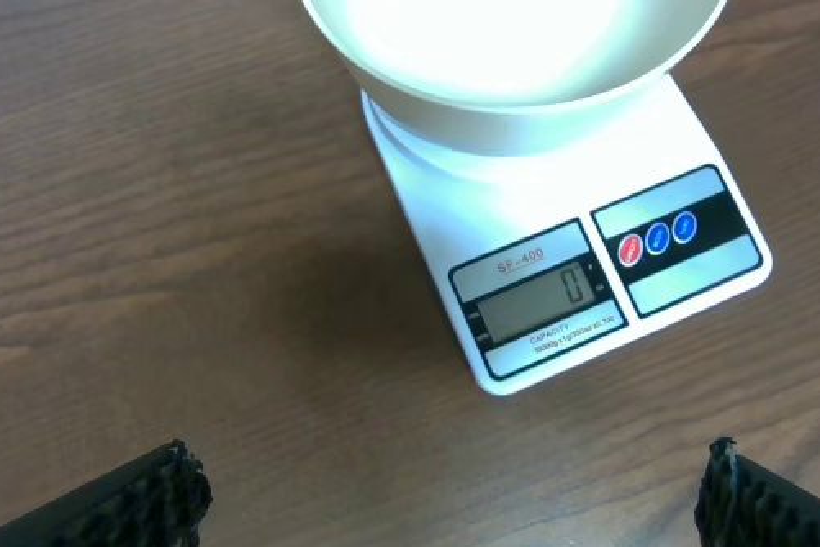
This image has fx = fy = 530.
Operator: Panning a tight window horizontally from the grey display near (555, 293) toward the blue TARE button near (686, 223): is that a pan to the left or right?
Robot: Right
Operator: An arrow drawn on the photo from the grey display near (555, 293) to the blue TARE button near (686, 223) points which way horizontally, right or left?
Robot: Right
